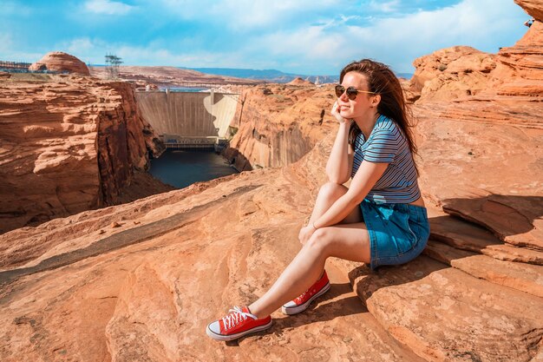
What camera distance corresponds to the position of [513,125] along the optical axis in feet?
19.0

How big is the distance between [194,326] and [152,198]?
8187mm

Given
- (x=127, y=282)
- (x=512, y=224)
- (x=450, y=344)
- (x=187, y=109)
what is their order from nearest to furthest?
1. (x=450, y=344)
2. (x=512, y=224)
3. (x=127, y=282)
4. (x=187, y=109)

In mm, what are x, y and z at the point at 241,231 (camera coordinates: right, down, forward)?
(-477, 803, 5578)

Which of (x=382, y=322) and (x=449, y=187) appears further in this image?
(x=449, y=187)

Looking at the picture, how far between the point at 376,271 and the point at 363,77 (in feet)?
5.32

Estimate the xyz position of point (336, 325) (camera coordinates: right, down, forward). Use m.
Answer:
(0.51, 1.13, 2.75)

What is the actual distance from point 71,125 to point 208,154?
23809mm

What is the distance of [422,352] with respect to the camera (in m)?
2.34

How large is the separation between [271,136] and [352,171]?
28510mm

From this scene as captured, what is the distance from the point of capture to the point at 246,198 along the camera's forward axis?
23.8ft

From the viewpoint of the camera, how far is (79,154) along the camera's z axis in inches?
752

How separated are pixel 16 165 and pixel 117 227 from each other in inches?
525

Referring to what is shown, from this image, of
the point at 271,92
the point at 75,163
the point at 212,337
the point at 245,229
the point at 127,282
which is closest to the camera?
the point at 212,337

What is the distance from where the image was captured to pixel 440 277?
2.82m

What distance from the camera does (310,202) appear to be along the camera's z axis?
600 centimetres

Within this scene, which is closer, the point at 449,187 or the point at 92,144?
the point at 449,187

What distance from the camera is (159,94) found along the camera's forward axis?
47156 mm

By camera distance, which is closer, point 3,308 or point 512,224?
point 512,224

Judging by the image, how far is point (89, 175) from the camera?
19375mm

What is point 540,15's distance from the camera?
8.51 metres

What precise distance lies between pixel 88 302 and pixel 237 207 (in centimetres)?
355

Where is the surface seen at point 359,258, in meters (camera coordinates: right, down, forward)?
(0.70, 0.61, 2.78)
